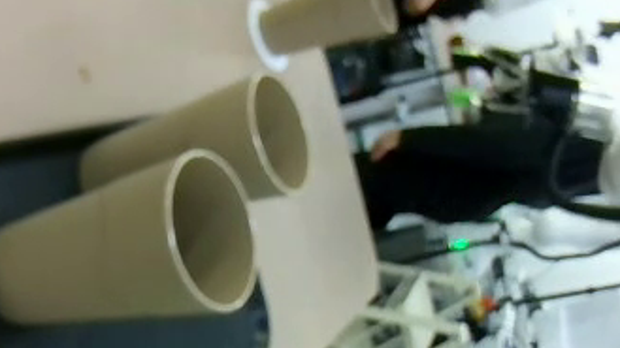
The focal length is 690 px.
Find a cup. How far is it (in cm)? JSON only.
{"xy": [149, 245], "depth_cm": 33.2}
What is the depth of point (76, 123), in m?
0.517
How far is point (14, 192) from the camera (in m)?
0.451
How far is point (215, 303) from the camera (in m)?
0.354
